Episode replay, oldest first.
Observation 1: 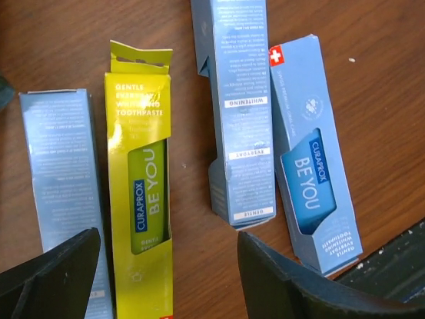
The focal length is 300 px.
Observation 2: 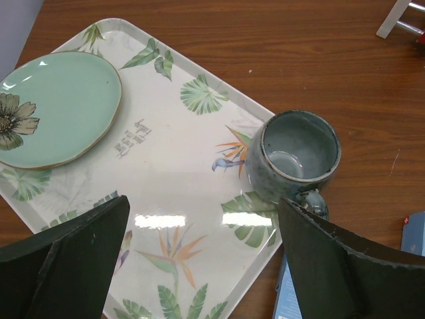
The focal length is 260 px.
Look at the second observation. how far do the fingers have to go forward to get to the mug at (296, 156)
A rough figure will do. 142 mm
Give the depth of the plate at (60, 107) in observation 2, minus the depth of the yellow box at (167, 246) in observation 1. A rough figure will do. 190 mm
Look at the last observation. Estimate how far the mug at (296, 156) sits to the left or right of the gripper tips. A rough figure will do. 109 mm to the right
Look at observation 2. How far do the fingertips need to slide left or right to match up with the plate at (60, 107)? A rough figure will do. 218 mm to the left
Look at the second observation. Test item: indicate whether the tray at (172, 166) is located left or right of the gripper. left
